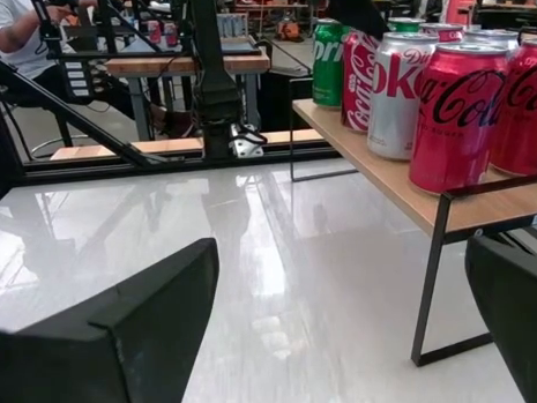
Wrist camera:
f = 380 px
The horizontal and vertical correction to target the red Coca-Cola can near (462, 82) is 10 cm to the right and 4 cm up.
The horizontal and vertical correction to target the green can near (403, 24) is 9 cm to the right and 9 cm up.
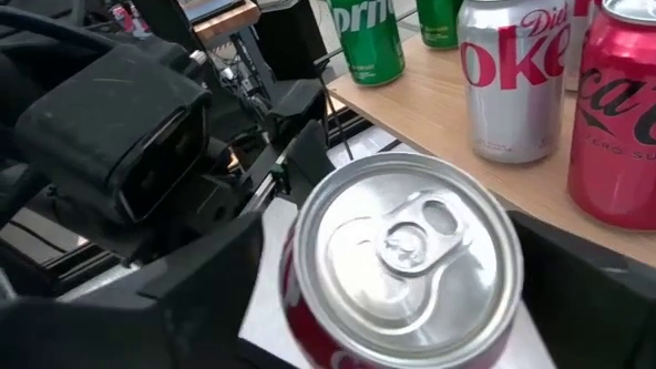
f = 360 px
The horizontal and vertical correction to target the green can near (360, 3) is 0 cm to the left and 9 cm up.
